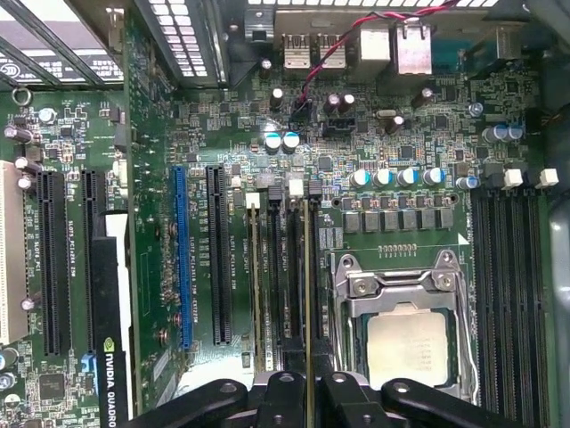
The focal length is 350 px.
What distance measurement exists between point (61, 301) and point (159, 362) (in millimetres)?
76

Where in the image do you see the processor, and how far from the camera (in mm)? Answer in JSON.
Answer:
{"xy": [405, 342], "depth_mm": 184}

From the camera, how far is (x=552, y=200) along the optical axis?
19.8cm

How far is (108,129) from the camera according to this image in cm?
18.0

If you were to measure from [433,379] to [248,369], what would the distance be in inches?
3.84

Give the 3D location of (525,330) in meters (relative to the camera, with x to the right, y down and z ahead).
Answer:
(0.134, 0.062, 0.194)

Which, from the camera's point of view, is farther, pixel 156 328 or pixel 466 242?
pixel 466 242

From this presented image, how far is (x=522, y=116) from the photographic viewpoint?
0.20 m

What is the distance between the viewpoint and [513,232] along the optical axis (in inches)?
7.63

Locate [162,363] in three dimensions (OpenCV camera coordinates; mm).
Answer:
(-48, 56, 136)

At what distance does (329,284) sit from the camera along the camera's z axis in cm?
18.8

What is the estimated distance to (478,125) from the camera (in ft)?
0.65

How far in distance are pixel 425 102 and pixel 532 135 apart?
69mm

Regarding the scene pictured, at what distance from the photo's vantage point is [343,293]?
0.19m

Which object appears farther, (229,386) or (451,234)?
(451,234)

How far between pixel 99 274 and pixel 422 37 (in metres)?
0.17

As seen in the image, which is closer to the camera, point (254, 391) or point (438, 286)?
point (254, 391)

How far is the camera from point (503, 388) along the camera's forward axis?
19.3 cm
